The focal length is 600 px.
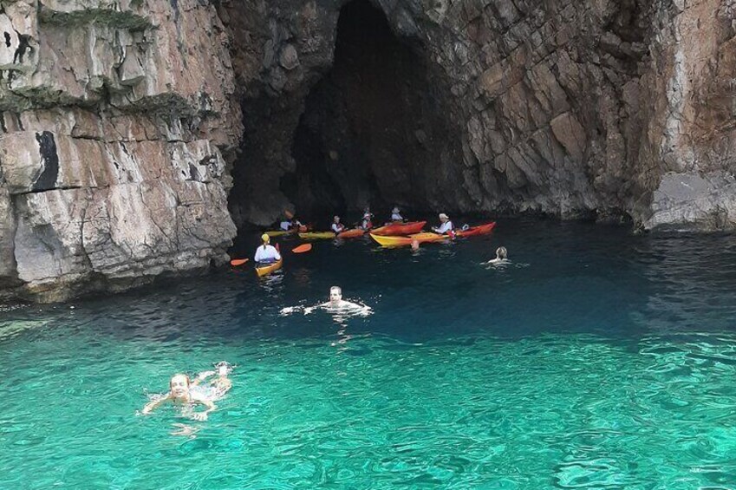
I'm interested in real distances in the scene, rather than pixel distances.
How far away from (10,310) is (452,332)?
13.9 m

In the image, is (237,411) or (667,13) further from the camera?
(667,13)

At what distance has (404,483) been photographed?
23.2 ft

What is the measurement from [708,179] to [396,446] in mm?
17026

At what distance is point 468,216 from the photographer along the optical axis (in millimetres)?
34000

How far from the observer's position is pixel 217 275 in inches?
883

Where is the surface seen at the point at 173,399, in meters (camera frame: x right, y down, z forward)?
(-3.23, 2.57, 9.90)

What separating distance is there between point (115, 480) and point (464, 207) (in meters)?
29.1

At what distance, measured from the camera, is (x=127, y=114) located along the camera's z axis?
20938mm

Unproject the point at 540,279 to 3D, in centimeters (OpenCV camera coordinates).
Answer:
(488, 98, 1683)

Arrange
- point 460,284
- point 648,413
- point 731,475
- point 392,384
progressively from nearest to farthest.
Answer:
point 731,475 → point 648,413 → point 392,384 → point 460,284

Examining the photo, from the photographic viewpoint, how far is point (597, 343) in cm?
1099

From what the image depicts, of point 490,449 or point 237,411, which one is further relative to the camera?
point 237,411

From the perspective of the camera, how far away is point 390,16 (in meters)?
29.8

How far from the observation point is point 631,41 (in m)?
23.1

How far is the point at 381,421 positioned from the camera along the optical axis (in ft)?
28.5

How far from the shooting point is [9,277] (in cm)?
1838

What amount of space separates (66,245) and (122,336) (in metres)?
5.71

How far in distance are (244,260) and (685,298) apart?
16256 millimetres

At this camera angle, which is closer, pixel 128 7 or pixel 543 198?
pixel 128 7

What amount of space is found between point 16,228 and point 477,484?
1696 centimetres

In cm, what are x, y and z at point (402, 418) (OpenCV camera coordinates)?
(51, 254, 873)

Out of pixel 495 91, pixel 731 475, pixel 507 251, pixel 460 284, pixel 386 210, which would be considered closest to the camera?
pixel 731 475
